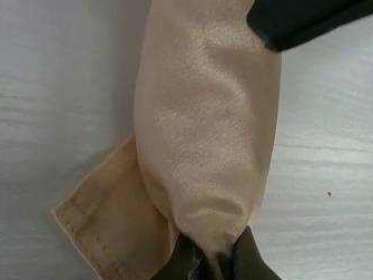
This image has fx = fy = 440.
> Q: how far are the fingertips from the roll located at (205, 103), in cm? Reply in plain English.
The roll located at (205, 103) is located 4.8 cm from the end effector's fingertips.
